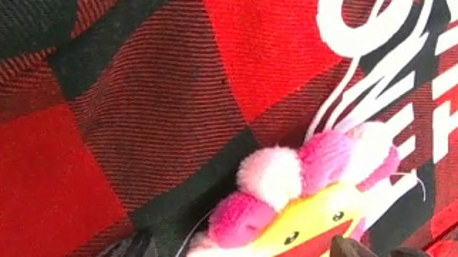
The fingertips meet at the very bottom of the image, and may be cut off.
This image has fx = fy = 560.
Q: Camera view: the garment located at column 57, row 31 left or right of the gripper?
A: left
